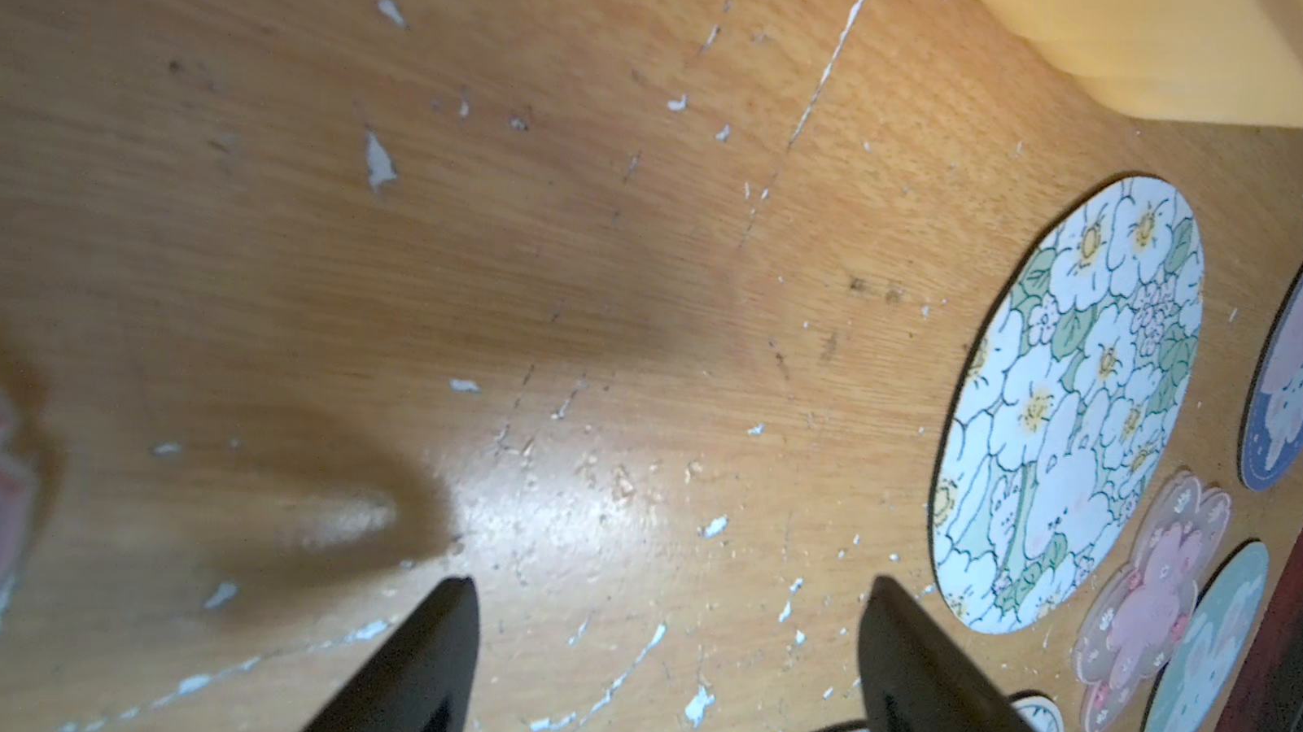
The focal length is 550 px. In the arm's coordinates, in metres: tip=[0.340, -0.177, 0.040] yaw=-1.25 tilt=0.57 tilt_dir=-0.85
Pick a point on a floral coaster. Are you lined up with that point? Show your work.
Floral coaster: at (1080, 366)
Spot straight below the gripper: (580, 509)
Error right in the picture ≈ 0.207 m
Error up in the picture ≈ -0.008 m, ignoring height (the point only appears above the landing spot because of the viewpoint)
Picture right, in the arm's axes = (cos(yaw), sin(yaw)) = (cos(-1.25), sin(-1.25)) = (0.315, -0.949)
Picture up, in the arm's axes = (-sin(yaw), cos(yaw)) = (0.949, 0.315)
Move = error right × picture right + error up × picture up = 0.207 × (0.315, -0.949) + (-0.008) × (0.949, 0.315) = (0.058, -0.199) m
New position = tip + move = (0.340, -0.177) + (0.058, -0.199) = (0.398, -0.376) m
Distance to move = √(0.058² + (-0.199)²) = 0.207 m
Lined up (within 0.02 m)? 0.207 ≥ 0.02, so no
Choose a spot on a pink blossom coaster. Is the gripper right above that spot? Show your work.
Pink blossom coaster: at (1134, 627)
Spot straight below the gripper: (580, 509)
Error right in the picture ≈ 0.334 m
Error up in the picture ≈ -0.184 m
Picture right, in the arm's axes = (cos(yaw), sin(yaw)) = (cos(-1.25), sin(-1.25)) = (0.315, -0.949)
Picture up, in the arm's axes = (-sin(yaw), cos(yaw)) = (0.949, 0.315)
Move = error right × picture right + error up × picture up = 0.334 × (0.315, -0.949) + (-0.184) × (0.949, 0.315) = (-0.069, -0.375) m
New position = tip + move = (0.340, -0.177) + (-0.069, -0.375) = (0.271, -0.552) m
Distance to move = √((-0.069)² + (-0.375)²) = 0.381 m
Lined up (within 0.02 m)? 0.381 ≥ 0.02, so no
